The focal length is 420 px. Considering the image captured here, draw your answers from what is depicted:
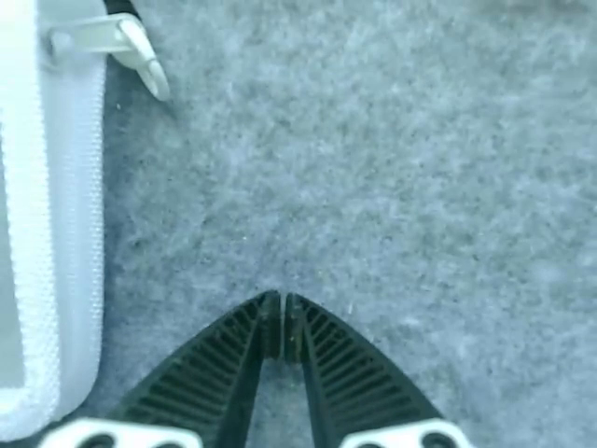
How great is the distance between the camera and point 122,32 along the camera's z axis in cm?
10.7

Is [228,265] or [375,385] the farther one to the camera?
[228,265]

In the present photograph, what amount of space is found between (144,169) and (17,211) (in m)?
0.039

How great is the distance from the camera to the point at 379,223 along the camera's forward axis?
0.125m

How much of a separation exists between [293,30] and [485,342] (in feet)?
0.356

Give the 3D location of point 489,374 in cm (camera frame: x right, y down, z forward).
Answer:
(5.2, 4.3, 12.2)

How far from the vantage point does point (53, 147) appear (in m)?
0.100

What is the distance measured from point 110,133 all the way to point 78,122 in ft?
0.075

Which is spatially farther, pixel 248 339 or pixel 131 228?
pixel 131 228

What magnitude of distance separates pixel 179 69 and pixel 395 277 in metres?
0.091

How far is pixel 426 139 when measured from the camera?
0.125 meters

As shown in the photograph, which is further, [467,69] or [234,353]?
[467,69]

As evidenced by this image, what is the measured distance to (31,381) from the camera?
102mm

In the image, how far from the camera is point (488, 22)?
0.125 meters

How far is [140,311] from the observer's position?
12.8 cm

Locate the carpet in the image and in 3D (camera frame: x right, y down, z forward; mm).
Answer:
(420, 188), at (33, -11, 124)

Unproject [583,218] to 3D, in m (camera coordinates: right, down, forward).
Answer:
(0.079, -0.002, 0.121)

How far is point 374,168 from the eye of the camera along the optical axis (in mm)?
125
